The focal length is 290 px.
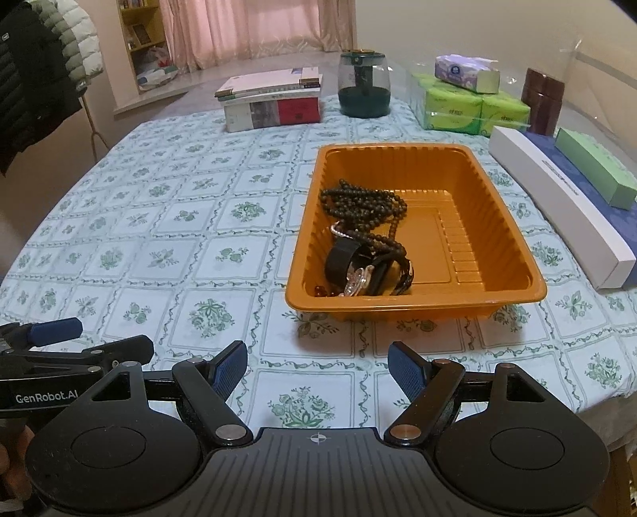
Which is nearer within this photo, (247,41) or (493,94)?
(493,94)

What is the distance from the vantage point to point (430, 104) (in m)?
0.51

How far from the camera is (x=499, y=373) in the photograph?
7.5cm

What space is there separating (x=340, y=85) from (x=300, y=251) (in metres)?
0.55

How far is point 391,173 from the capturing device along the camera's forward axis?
1.249 ft

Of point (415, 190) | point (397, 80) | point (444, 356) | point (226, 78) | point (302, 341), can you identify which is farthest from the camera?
point (226, 78)

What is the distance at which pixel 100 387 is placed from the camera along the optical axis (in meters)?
0.06

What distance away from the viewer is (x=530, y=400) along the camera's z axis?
0.06 metres

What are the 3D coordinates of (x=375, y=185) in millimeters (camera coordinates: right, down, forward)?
(79, -124, 394)

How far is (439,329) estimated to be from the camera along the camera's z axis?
0.25 metres

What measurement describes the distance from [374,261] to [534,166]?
343 mm

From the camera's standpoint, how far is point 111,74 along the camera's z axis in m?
1.14

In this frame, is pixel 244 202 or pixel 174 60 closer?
pixel 244 202

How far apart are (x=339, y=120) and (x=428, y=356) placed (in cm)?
55.1

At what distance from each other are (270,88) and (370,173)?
0.35 metres

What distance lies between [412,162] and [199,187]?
33.3cm

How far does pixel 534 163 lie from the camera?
0.35 m

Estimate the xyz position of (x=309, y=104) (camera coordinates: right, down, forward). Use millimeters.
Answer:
(-19, -376, 577)

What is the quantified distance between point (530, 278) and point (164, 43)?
259.6 centimetres

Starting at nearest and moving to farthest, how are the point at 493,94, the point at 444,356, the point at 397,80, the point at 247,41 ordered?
the point at 444,356, the point at 493,94, the point at 397,80, the point at 247,41

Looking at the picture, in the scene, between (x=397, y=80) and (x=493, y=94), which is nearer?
(x=493, y=94)

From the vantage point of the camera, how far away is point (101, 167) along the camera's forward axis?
58.5 cm

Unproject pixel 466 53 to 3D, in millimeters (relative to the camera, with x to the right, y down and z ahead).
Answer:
(722, -1087, 1009)
